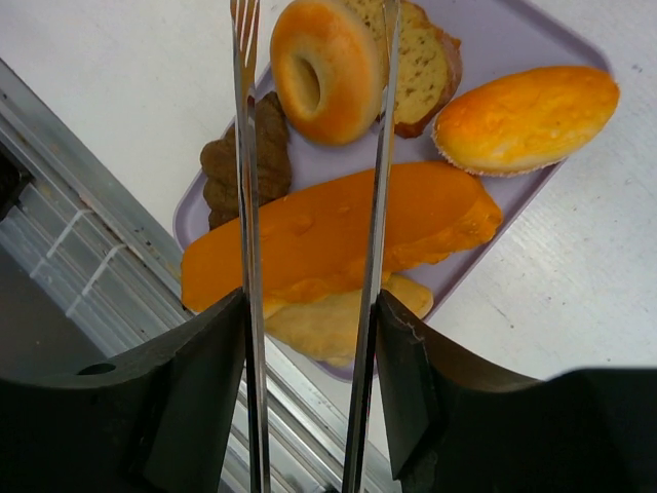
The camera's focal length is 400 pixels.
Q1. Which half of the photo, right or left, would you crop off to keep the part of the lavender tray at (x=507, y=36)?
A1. left

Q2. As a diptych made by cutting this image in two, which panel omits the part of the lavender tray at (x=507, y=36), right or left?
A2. left

